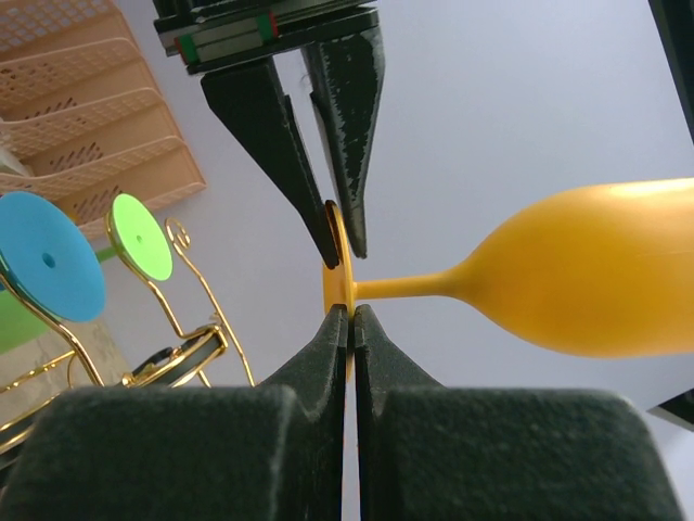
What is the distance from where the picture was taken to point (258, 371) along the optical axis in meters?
0.781

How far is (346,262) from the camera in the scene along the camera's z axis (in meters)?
0.157

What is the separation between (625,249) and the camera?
160 mm

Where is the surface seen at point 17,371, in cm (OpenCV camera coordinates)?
(-41.7, 13.0, 52.0)

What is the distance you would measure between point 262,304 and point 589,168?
0.707 m

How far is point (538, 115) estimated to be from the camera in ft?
2.730

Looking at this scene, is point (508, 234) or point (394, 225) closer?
point (508, 234)

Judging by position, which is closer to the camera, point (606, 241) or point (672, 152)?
point (606, 241)

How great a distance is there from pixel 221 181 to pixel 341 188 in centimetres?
67.5

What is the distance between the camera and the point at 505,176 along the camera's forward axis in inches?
32.89

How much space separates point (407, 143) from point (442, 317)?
0.347 metres

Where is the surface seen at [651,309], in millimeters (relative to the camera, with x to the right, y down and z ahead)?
(113, 17, 160)

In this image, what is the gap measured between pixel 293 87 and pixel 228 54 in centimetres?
67.6

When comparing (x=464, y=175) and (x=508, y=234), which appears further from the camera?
(x=464, y=175)

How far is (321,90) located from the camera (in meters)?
0.138

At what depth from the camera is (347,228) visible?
165mm

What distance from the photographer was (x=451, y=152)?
2.682 feet

